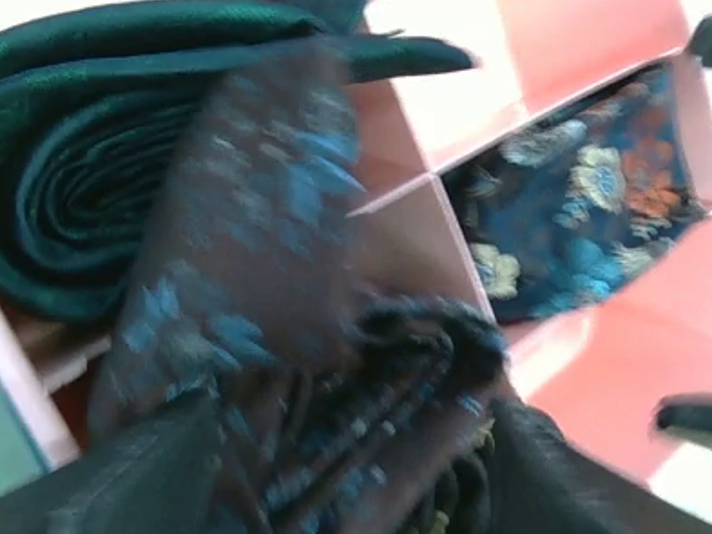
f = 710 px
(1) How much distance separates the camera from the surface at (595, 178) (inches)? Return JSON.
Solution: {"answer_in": 9.0}
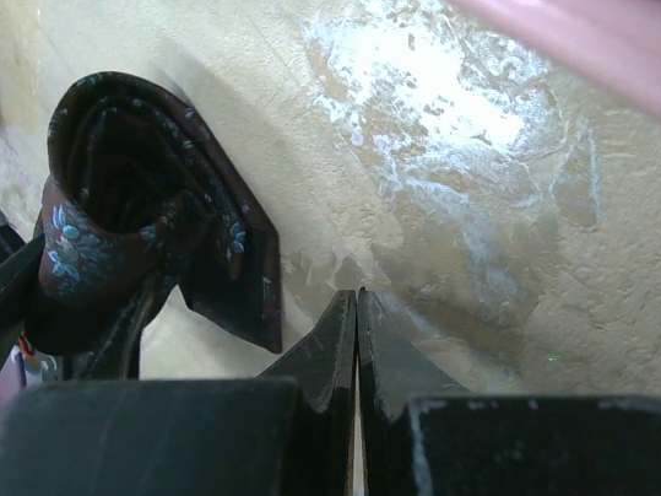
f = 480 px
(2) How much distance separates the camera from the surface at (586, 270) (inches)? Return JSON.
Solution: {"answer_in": 4.5}
